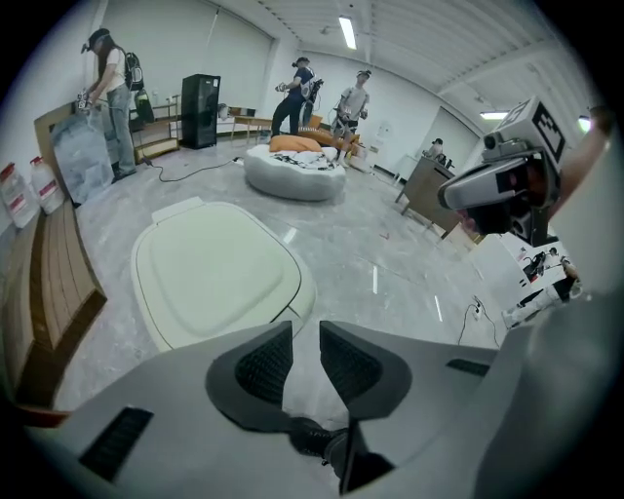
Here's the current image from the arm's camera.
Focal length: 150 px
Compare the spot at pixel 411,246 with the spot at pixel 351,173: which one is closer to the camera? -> The spot at pixel 411,246.
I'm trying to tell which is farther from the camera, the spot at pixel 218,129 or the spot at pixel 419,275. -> The spot at pixel 218,129.
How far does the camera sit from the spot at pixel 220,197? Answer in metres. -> Approx. 0.93 meters.
